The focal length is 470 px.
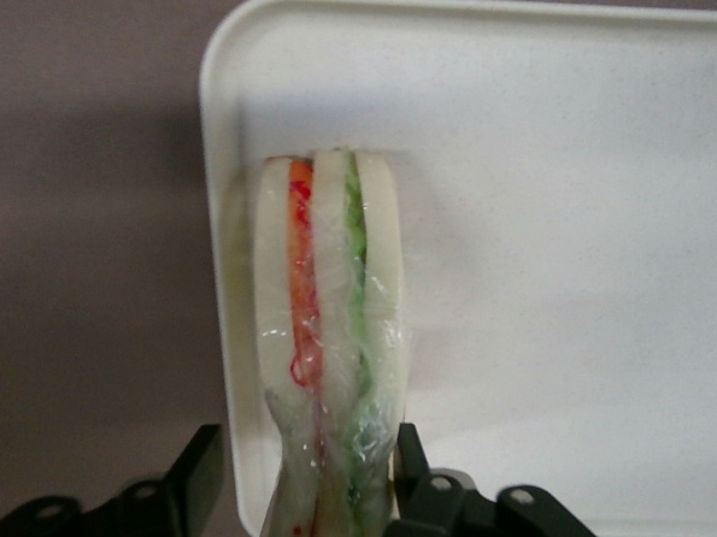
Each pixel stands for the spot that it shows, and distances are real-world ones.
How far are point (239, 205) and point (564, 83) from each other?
0.442ft

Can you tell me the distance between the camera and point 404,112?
7.03 inches

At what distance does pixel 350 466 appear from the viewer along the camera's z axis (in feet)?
0.415

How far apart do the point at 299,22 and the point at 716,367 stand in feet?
0.791

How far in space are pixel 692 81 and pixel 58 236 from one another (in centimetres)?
26.2

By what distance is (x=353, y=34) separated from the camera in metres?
0.169

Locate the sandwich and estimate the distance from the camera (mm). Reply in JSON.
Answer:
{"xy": [329, 375], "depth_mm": 133}

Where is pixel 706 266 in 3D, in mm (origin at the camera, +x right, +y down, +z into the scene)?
(152, -1, 199)

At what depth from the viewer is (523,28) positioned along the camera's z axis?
0.167 meters

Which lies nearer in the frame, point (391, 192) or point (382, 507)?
point (382, 507)

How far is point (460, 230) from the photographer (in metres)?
0.195

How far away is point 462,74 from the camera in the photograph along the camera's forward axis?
173 mm

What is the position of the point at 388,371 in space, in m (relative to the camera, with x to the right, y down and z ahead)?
(0.009, 0.030, 0.135)

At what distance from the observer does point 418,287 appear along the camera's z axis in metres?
0.204

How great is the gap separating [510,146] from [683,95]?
0.221 feet

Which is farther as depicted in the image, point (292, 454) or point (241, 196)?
point (241, 196)

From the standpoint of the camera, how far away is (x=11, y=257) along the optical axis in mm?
205

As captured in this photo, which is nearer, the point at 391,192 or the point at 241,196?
the point at 391,192
